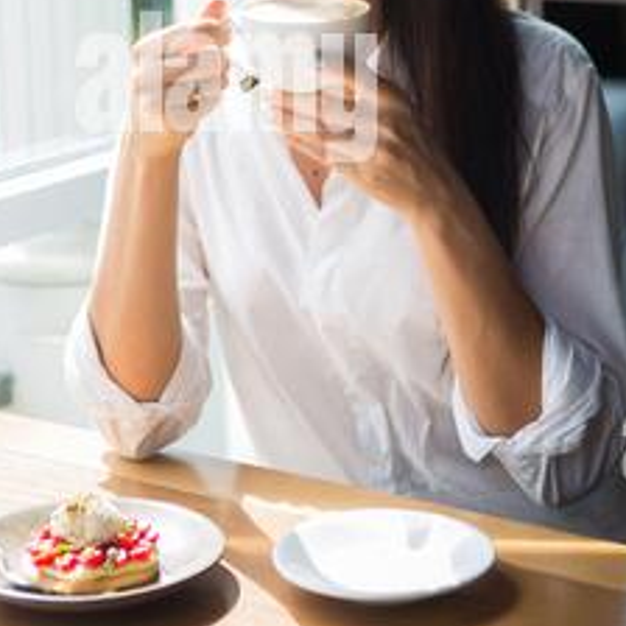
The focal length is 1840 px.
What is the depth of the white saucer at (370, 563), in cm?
129.0
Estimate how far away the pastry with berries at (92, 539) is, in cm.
127.1
